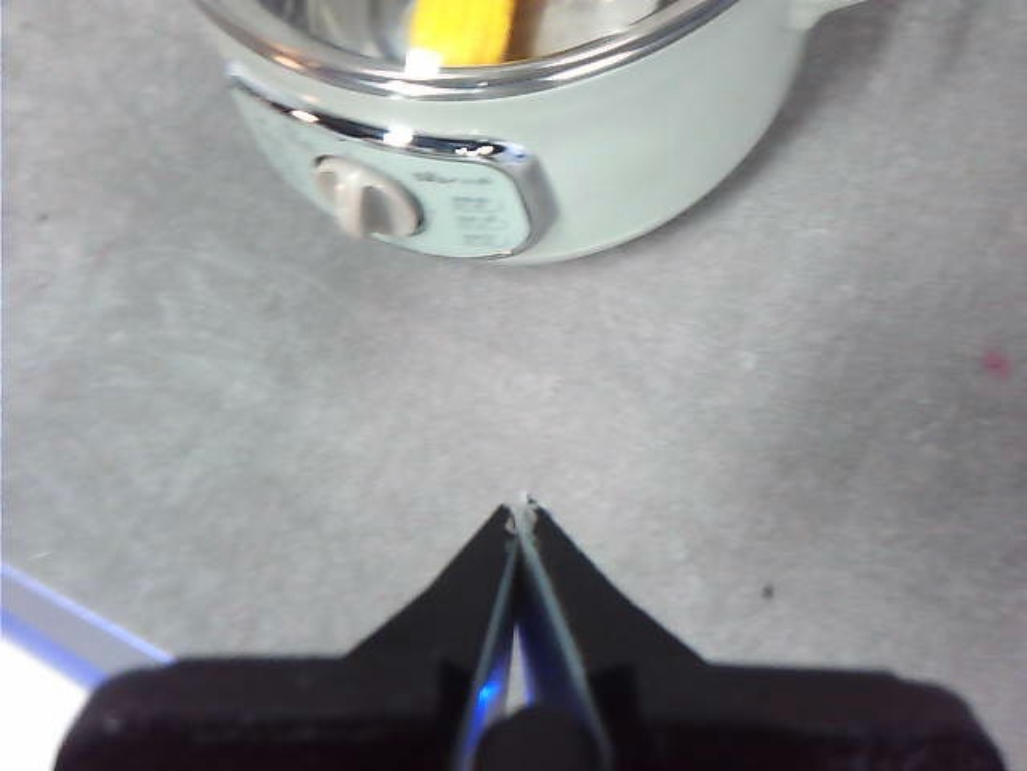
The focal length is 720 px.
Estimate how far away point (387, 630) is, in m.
0.085
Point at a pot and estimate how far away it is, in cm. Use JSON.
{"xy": [642, 159], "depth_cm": 25.1}
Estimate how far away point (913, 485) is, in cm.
29.4
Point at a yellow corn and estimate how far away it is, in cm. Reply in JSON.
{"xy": [464, 28], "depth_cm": 27.2}
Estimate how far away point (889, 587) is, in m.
0.286
